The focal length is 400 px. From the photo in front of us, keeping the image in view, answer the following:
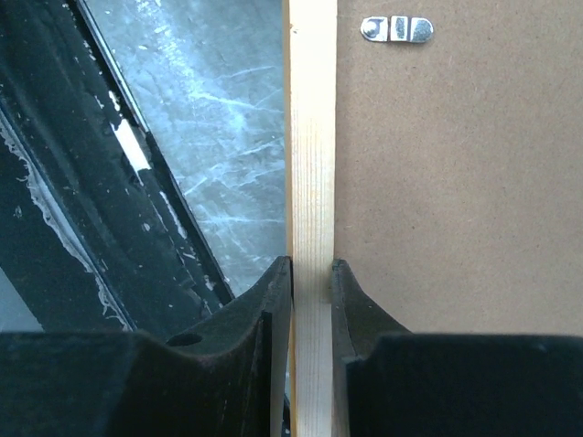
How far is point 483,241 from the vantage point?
0.587 feet

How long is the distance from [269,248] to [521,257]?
140 millimetres

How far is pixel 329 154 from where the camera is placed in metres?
0.143

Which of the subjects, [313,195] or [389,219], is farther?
[389,219]

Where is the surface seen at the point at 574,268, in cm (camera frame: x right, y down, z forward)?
(13.8, 2.4, 18.1)

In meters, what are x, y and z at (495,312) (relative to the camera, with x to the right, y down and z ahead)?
(0.100, 0.046, 0.185)

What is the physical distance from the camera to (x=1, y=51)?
229mm

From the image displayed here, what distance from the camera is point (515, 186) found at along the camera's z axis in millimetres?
174

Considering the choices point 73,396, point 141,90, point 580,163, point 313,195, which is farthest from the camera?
point 141,90

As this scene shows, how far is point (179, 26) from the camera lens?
0.217 m

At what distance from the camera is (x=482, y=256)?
0.180m

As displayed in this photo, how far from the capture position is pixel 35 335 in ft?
0.119

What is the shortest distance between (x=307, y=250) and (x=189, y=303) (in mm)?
141

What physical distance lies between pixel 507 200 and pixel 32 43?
0.854 ft

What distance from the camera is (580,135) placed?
0.168m

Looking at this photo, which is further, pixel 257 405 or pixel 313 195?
pixel 313 195

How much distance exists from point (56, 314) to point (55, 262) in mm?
36

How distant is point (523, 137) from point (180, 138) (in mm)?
180

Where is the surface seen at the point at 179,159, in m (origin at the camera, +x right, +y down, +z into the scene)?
(-0.064, -0.034, 0.237)

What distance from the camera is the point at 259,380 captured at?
7.1 centimetres

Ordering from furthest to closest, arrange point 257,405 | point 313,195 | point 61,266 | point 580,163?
1. point 61,266
2. point 580,163
3. point 313,195
4. point 257,405

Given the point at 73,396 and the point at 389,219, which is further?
the point at 389,219

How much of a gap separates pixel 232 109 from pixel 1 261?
0.175 meters
